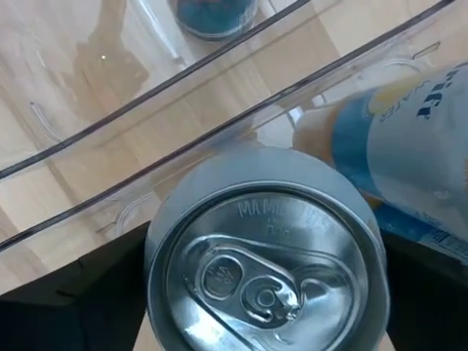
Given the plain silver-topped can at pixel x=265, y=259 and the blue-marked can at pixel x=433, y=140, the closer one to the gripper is the plain silver-topped can.
